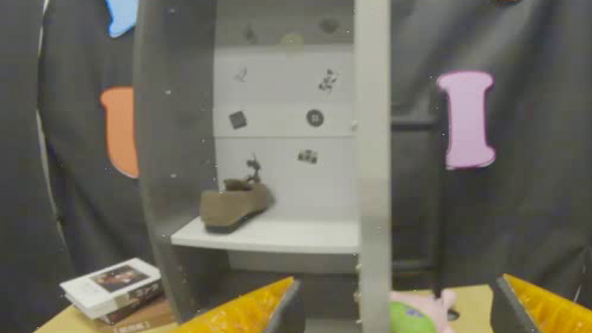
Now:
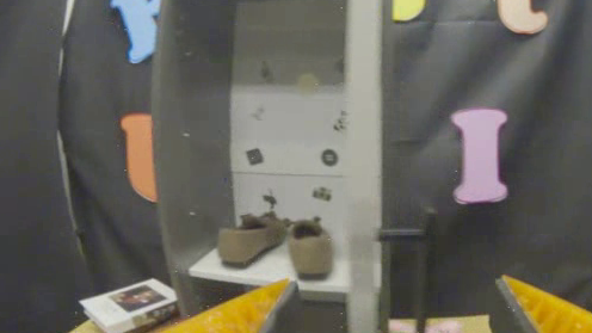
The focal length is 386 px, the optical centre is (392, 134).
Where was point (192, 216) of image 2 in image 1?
[174, 180]
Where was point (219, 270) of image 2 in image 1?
[201, 236]
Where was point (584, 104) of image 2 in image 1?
[568, 69]
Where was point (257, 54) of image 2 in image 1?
[240, 16]
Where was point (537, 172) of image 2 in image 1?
[524, 137]
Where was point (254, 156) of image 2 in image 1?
[237, 120]
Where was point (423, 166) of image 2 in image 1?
[408, 131]
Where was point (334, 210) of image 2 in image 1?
[321, 172]
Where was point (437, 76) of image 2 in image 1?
[421, 41]
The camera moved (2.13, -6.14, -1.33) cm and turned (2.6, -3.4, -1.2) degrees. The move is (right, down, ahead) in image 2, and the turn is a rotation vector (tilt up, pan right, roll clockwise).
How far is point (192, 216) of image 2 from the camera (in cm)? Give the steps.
In image 1: (174, 180)
Lens distortion: too large to triangulate
Depth by eye: about 65.8 cm
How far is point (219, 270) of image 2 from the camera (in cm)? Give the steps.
In image 1: (201, 236)
Lens distortion: too large to triangulate
Depth by eye: about 61.2 cm
